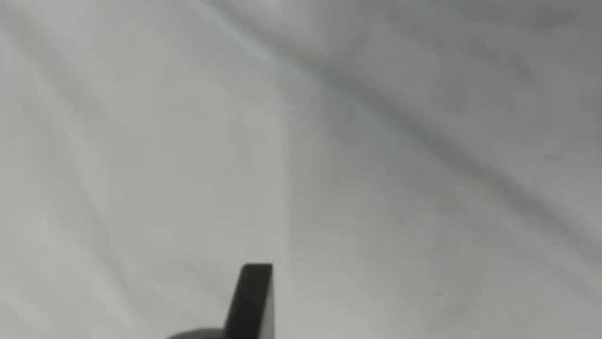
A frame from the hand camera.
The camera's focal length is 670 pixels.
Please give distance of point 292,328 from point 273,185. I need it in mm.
About 62 millimetres
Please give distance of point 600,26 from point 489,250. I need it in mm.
About 90 millimetres
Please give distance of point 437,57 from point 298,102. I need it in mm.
About 51 millimetres
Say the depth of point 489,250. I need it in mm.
About 253 millimetres
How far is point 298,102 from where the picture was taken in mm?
About 243 millimetres
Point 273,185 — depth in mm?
About 253 millimetres
